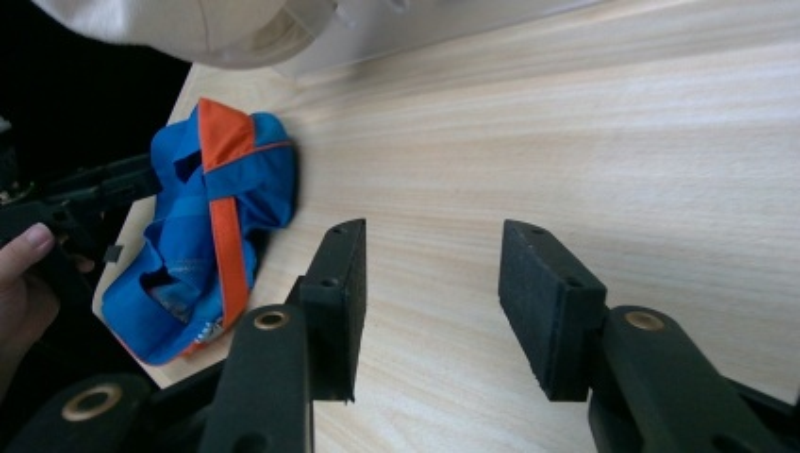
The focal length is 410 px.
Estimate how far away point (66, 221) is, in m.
0.321
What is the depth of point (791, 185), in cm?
11.0
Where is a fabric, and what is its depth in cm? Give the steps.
Location: (223, 155)
Edges: (164, 362), (242, 113)
Size in pixels = sqrt((242 - 164)^2 + (362 - 113)^2) = 261 px
Physical size: about 16.9 cm
Distance from the camera = focal length * physical size / size in pixels = 410 * 16.9 / 261 = 26.5 cm
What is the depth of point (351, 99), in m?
0.260
